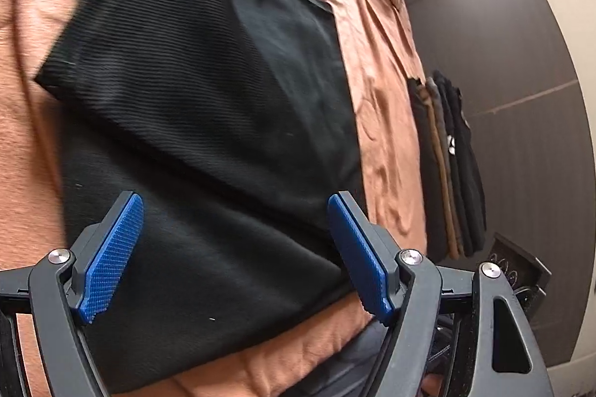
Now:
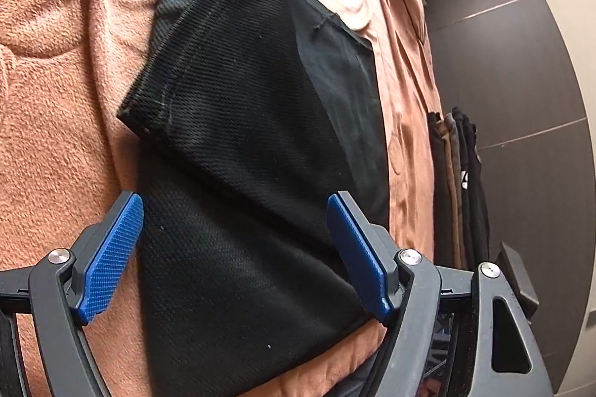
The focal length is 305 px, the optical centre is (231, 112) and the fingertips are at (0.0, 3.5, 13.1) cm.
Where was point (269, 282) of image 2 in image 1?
[209, 249]
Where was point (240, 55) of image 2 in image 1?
[163, 16]
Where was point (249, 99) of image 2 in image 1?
[173, 58]
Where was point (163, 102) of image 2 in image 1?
[74, 63]
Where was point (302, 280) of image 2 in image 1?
[251, 249]
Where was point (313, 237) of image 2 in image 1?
[259, 201]
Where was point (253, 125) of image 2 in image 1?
[178, 85]
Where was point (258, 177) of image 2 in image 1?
[187, 137]
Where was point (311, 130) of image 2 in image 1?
[253, 91]
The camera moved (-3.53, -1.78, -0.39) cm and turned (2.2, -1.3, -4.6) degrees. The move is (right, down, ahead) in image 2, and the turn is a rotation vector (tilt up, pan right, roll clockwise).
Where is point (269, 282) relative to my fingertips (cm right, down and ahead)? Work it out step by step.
Same point in image 1: (209, 249)
Lens distortion: too large to triangulate
Estimated depth ~ 15.2 cm
Right of the camera ~ 2.1 cm
Down from the camera ~ 9.5 cm
Offset = (right, down, depth) - fingertips = (2.1, 9.5, 15.2) - (0.0, 3.5, 13.1) = (2.1, 6.0, 2.1) cm
If I closed now, would that point be between the fingertips? no
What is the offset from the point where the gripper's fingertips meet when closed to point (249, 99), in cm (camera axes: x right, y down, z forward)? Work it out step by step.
Same point in image 1: (173, 58)
Lens distortion: small
Corrected for the turn = (173, 58) rotated by (-2.2, 1.3, 4.6) degrees = (184, 66)
Disparity in x = 184 - 249 = -65 px
Pixels from centre = 184 - 231 = -47 px
Depth = (focal length * move right - pixels from centre * move ahead) / disparity = (305 * (-3.53) - (-47) * (-0.39)) / (-65) = (-1076.65 - 18.33) / (-65) = -1094.98 / (-65) = 16.8 cm
Right of the camera = (x - centre x) * depth / focal length = (249 - 231) * 16.8 / 305 = 1.0 cm
Down from the camera = (y - centre y) * depth / focal length = (99 - 112) * 16.8 / 305 = -0.7 cm
Offset = (right, down, depth) - fingertips = (1.0, -0.7, 16.8) - (0.0, 3.5, 13.1) = (1.0, -4.2, 3.7) cm
If I closed now, would that point be between the fingertips? no
